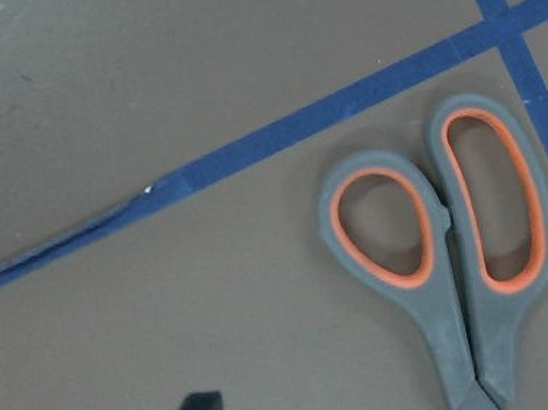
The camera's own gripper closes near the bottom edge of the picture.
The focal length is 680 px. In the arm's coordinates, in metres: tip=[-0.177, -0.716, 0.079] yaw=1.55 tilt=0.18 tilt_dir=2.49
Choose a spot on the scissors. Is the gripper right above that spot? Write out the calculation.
Scissors: at (486, 333)
Going straight down, the gripper lands at: (390, 335)
Offset right in the picture ≈ 0.031 m
Offset up in the picture ≈ 0.002 m
Picture right, in the arm's axes = (cos(yaw), sin(yaw)) = (cos(1.55), sin(1.55)) = (0.021, 1.000)
Picture up, in the arm's axes = (-sin(yaw), cos(yaw)) = (-1.000, 0.021)
Move = offset right × picture right + offset up × picture up = 0.031 × (0.021, 1.000) + 0.002 × (-1.000, 0.021) = (-0.001, 0.031) m
Target = tip + move = (-0.177, -0.716) + (-0.001, 0.031) = (-0.178, -0.685) m
Length of the move = √((-0.001)² + 0.031²) = 0.031 m
Lined up (within 0.02 m)? 0.031 ≥ 0.02, so no
